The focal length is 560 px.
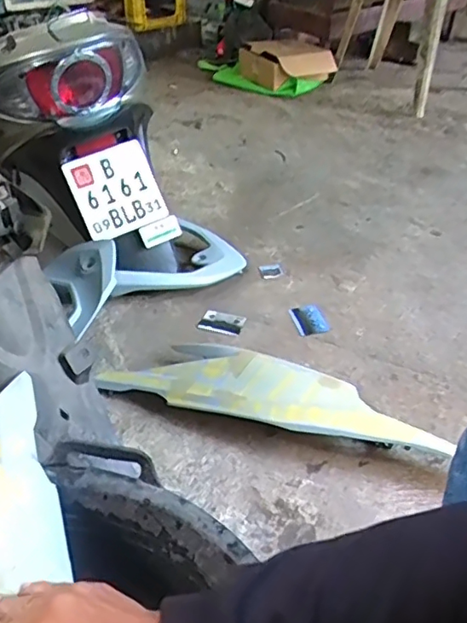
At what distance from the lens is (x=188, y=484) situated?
33.06 inches

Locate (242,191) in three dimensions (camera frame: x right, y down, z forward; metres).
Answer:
(0.025, -0.330, 1.556)

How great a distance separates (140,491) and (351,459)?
43.6cm

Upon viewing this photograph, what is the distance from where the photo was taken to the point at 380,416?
83.9 centimetres

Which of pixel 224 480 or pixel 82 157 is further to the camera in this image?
pixel 82 157

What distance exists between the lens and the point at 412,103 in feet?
6.59

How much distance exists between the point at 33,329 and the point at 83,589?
38.9cm

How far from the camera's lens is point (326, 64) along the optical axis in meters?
2.10

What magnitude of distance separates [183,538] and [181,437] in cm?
36.9

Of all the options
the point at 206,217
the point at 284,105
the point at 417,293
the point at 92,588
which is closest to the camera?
the point at 92,588

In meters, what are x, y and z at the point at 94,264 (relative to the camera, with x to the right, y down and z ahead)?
(-0.272, -0.092, 1.094)

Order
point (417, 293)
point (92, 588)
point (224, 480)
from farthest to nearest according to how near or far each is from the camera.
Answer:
point (417, 293)
point (224, 480)
point (92, 588)

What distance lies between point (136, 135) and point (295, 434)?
0.69 m

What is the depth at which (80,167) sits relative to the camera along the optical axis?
1135 millimetres

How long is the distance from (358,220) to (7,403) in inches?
42.29

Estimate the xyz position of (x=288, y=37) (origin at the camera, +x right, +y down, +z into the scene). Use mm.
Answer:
(204, -1011, 2109)

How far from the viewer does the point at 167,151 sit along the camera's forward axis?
66.93 inches

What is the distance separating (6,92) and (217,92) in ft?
3.65

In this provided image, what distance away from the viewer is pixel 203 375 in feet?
3.02

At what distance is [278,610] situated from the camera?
1.118ft

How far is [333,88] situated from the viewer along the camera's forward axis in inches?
81.48

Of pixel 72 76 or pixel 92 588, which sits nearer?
pixel 92 588
